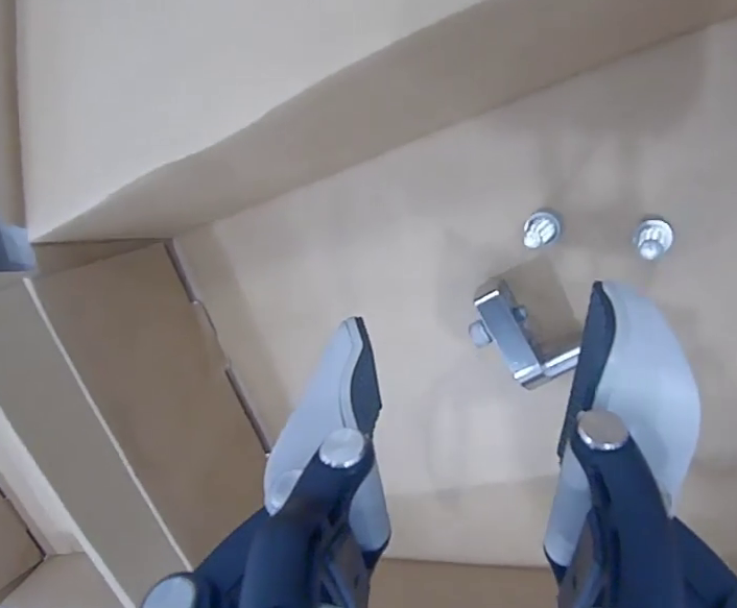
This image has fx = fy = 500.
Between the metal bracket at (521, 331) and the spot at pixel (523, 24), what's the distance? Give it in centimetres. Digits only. 9.1
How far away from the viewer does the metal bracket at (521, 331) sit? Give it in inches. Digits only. 6.4
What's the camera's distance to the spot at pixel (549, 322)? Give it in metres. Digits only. 0.178
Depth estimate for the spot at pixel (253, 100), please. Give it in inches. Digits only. 5.5
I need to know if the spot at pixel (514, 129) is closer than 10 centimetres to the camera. Nope
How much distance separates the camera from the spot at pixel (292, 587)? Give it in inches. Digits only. 2.7
